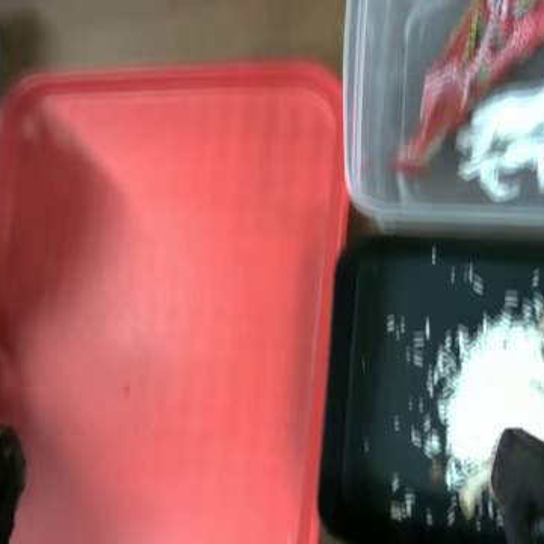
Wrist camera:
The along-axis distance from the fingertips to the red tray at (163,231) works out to 27.6 cm.
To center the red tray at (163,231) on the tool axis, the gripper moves 7.3 cm left and 5.6 cm down.
